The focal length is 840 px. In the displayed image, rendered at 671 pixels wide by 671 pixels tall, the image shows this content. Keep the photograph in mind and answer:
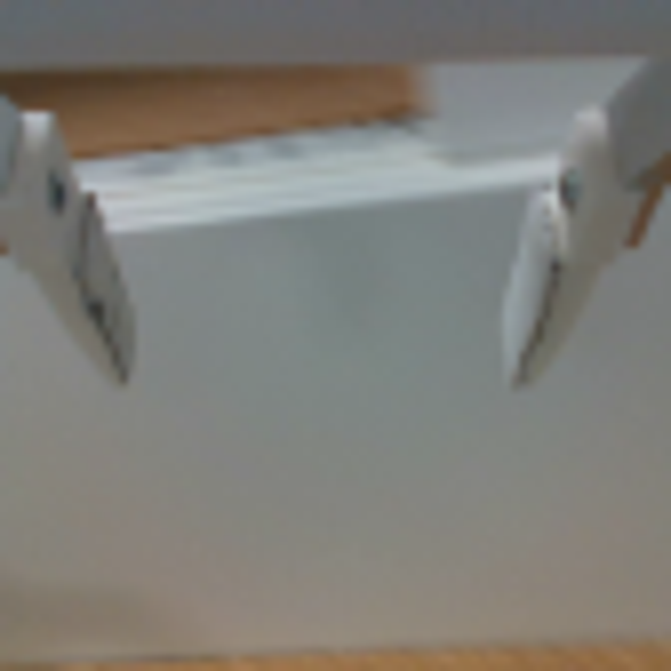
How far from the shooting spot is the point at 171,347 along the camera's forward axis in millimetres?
346

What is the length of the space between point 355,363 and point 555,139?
4.63 inches

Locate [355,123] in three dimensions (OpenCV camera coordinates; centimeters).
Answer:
(0.5, -8.7, 34.3)

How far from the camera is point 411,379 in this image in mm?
354

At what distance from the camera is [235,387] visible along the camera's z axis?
0.358 meters

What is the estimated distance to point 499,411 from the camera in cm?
36.4

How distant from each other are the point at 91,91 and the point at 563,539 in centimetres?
31.5

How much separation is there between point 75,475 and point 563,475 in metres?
0.224

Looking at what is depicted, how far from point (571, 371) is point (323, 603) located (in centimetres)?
18.7

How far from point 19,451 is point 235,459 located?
9.7cm

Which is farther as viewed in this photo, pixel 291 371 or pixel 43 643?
pixel 43 643

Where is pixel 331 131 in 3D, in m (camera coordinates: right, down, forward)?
(-0.005, -0.083, 0.342)

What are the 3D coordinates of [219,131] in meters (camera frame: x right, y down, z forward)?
(-0.052, -0.086, 0.351)

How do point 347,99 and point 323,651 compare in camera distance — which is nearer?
point 347,99

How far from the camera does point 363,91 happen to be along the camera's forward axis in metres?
0.358

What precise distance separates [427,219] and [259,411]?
116 mm

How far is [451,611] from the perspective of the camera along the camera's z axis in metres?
0.443

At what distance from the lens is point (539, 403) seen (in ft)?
1.184

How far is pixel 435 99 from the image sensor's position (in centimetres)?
31.0

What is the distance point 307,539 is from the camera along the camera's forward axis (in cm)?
41.3
